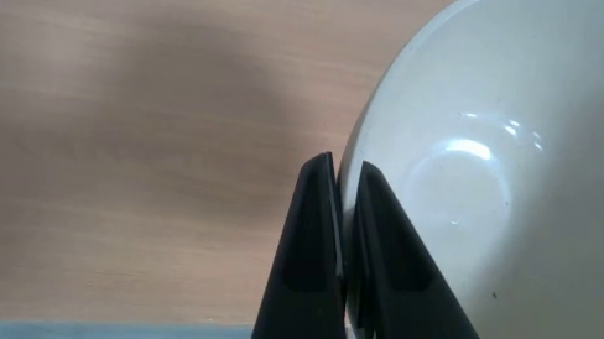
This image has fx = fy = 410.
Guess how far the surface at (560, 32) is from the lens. The surface at (560, 32) sits about 134 mm away.
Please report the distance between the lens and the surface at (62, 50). It's 277 mm away.
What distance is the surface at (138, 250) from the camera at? I'd say 228 mm.
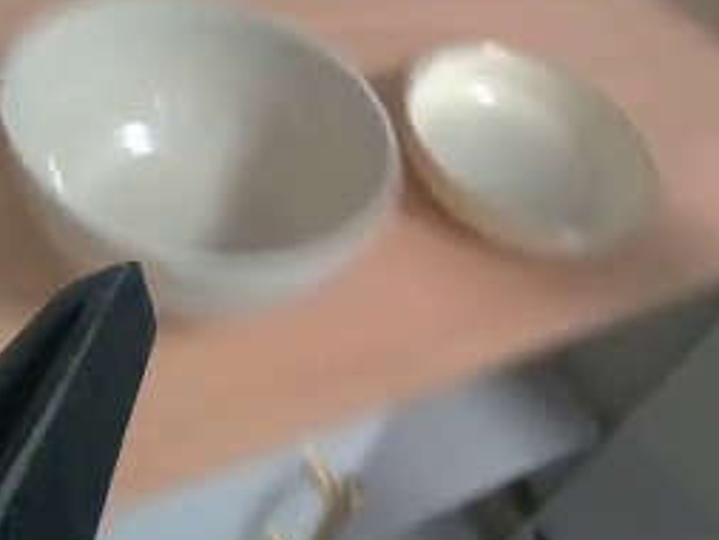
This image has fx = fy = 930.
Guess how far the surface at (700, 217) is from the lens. The surface at (700, 217) sits about 490 mm away.
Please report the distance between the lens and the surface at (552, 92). It's 516 mm away.
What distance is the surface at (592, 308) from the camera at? I'd say 408 mm.
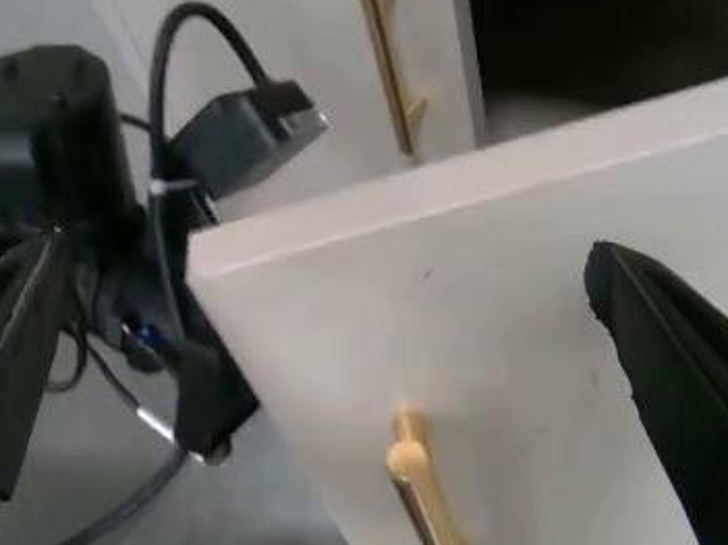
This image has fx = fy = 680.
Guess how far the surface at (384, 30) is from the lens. The surface at (384, 30) sits about 427 mm away.
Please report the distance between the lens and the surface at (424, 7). It's 419 mm away.
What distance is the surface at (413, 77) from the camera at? I'd say 465 mm.
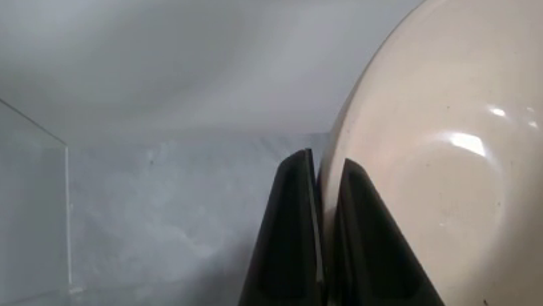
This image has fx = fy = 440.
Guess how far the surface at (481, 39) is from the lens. The surface at (481, 39) sits about 136 mm away.
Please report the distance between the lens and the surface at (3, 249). It's 479 mm away.
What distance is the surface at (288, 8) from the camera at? I'd say 303 mm.
